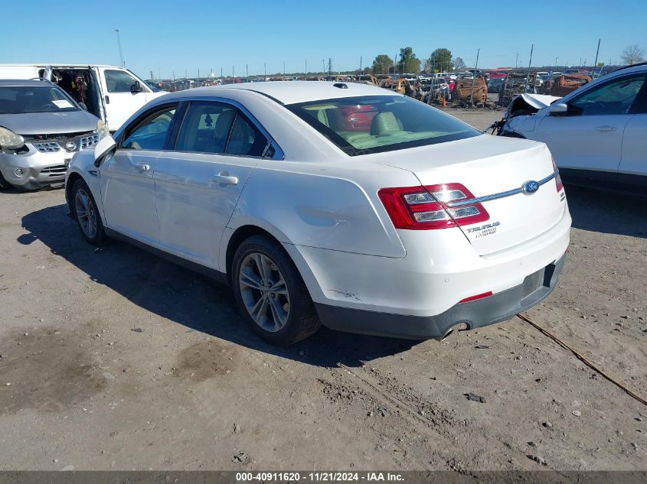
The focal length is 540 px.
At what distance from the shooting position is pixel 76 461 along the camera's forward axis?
8.53 feet

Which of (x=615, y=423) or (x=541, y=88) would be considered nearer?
(x=615, y=423)

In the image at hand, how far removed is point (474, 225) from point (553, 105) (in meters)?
4.83

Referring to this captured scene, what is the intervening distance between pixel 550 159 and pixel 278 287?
191 cm

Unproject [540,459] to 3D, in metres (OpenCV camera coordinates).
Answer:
(1.01, 1.01, 2.50)

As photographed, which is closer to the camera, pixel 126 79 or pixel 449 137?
pixel 449 137

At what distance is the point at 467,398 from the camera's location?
297 cm

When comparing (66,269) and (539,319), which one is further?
(66,269)

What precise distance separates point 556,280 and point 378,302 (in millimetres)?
1232

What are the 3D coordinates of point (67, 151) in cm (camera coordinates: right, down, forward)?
(-410, -146, 861)

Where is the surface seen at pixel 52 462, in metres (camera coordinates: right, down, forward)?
(-1.31, 1.07, 2.60)

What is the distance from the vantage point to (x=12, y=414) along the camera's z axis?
299cm

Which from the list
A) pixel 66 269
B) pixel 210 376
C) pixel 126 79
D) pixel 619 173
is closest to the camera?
pixel 210 376

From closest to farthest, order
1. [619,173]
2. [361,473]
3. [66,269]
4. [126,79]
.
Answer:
1. [361,473]
2. [66,269]
3. [619,173]
4. [126,79]

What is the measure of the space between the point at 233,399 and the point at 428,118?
2.36 m

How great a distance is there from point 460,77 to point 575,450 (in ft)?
102

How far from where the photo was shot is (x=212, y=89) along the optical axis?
414 cm

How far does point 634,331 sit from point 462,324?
1.55m

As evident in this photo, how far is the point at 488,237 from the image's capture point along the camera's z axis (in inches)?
110

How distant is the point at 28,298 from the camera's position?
452 cm

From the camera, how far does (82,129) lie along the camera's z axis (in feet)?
29.3

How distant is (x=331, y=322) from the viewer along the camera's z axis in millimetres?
3125

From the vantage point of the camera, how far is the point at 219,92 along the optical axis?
3979mm
